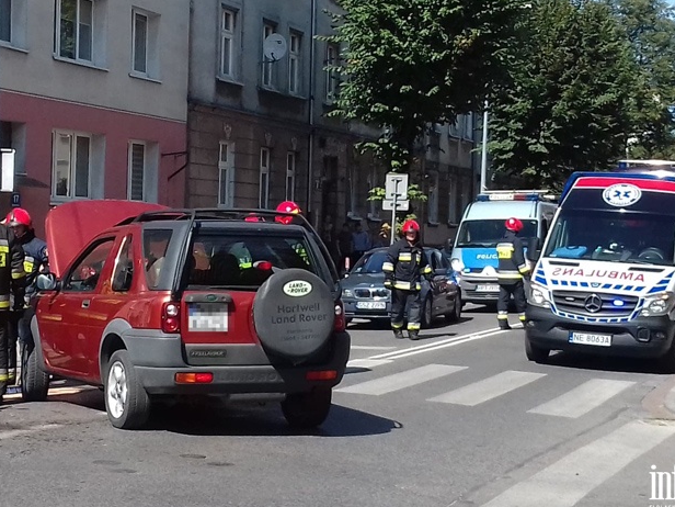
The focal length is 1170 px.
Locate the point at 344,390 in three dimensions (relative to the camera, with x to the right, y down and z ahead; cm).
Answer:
(8, 146, 1253)

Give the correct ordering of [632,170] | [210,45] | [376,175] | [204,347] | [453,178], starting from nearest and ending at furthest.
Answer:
1. [204,347]
2. [632,170]
3. [210,45]
4. [376,175]
5. [453,178]

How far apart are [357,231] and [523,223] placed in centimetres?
797

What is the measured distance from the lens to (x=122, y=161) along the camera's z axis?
26133mm

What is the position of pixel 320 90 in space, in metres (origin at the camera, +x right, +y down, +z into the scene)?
(-0.51, -4.93, 35.45)

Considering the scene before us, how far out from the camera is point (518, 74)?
30921 millimetres

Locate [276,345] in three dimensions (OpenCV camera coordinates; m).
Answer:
(-0.47, 0.71, 9.09)

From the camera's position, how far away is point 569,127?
1585 inches

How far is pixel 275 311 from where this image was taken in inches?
356

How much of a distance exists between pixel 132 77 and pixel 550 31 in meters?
18.9

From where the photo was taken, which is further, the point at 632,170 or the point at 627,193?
the point at 632,170

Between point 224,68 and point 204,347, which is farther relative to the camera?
point 224,68

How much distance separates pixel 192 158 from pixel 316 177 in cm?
733

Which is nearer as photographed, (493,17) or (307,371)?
(307,371)

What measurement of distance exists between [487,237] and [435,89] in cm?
475

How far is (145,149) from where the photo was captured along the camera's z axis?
1076 inches

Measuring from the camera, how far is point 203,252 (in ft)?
30.2

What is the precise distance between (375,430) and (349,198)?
27959mm

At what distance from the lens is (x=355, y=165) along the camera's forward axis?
125 ft

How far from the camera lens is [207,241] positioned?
30.3ft

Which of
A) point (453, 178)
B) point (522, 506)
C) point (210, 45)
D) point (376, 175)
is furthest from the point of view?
point (453, 178)

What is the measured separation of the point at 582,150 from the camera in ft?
134

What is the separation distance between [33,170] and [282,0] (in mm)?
11973
